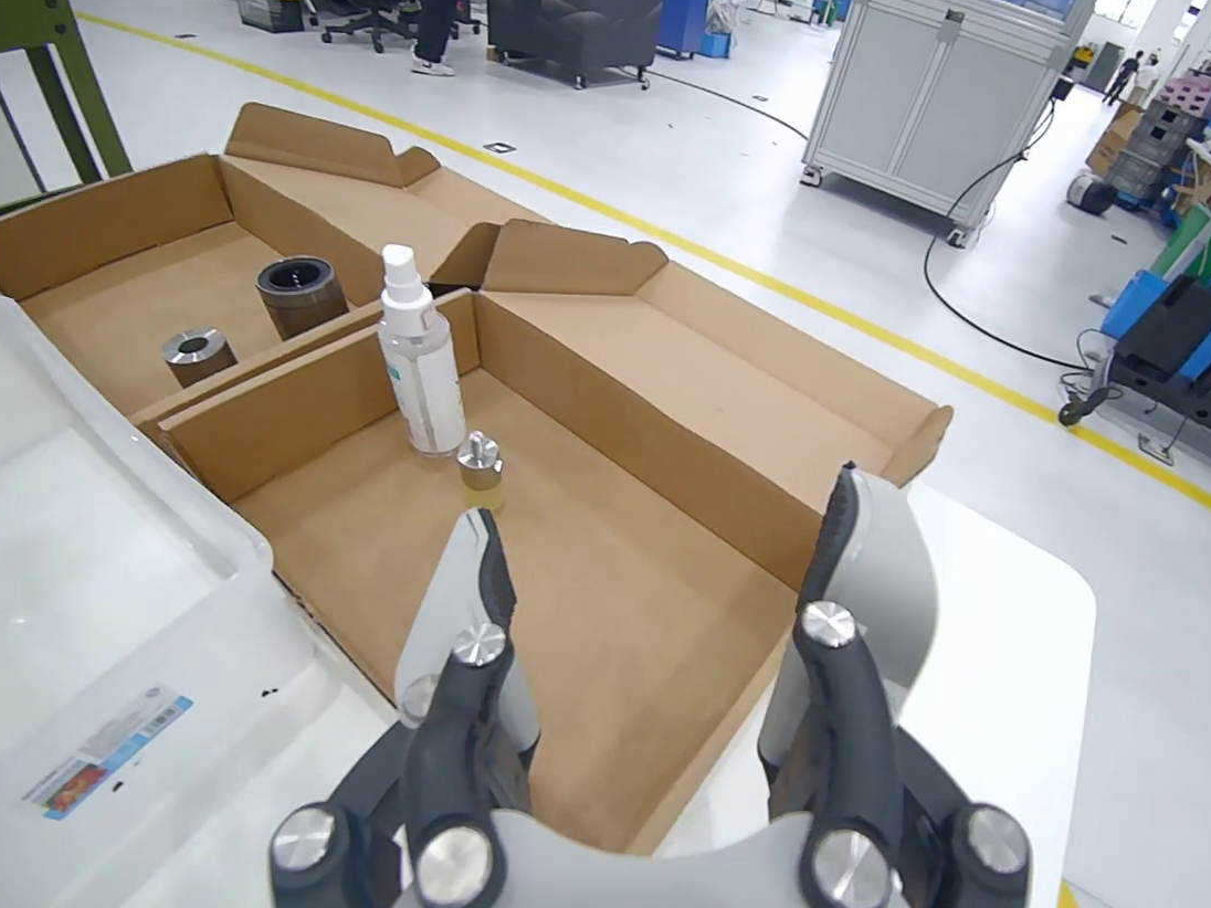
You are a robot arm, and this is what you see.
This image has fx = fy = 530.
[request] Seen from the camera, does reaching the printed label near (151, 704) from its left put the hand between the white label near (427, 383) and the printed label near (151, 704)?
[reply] no
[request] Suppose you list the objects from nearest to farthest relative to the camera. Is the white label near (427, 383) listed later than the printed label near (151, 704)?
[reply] yes
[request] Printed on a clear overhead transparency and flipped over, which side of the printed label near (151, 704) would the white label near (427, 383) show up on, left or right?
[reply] left
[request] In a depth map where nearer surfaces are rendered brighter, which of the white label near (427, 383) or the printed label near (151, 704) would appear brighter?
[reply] the printed label
